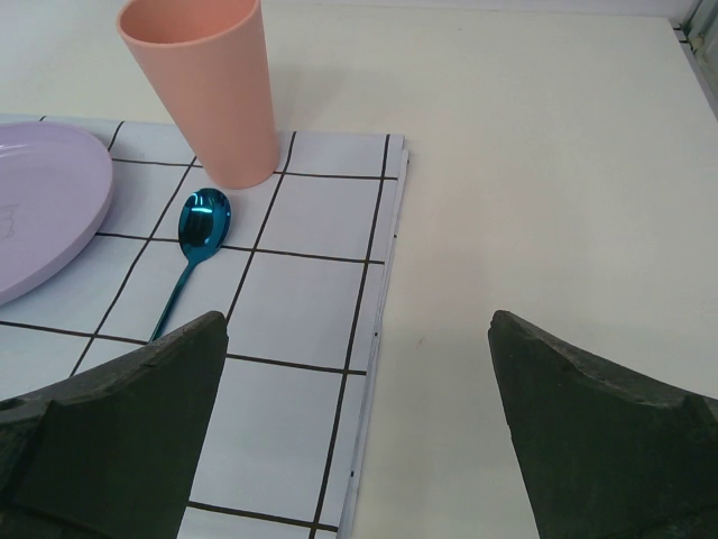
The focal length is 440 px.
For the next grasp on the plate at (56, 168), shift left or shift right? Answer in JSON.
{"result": "left"}
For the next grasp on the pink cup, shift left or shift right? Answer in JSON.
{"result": "left"}
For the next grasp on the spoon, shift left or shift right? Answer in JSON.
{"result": "left"}
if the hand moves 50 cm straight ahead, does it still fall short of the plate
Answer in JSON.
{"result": false}
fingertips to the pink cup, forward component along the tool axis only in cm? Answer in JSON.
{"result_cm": 17.3}
